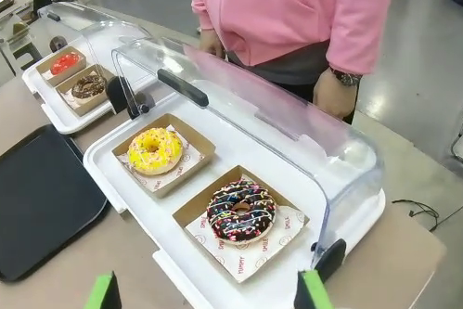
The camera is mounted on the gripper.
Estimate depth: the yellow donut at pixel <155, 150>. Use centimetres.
57.8 centimetres

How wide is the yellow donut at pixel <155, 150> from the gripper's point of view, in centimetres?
9.2 centimetres

